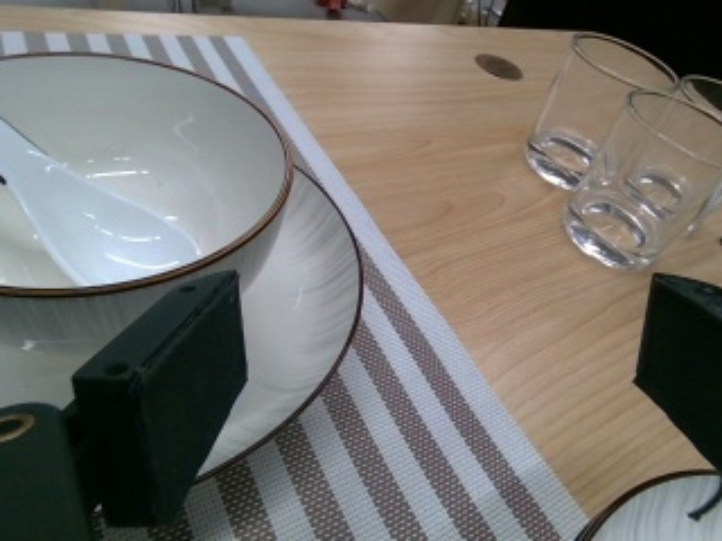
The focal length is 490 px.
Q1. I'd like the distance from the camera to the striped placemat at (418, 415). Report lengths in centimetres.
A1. 19.7 centimetres

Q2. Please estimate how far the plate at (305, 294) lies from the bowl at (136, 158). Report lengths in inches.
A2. 3.4 inches

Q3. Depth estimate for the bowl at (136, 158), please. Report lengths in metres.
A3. 0.199 metres

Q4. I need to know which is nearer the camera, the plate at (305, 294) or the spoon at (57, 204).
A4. the spoon

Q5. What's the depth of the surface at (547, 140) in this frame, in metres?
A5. 0.332 metres

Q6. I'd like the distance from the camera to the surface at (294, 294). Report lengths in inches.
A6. 8.4 inches

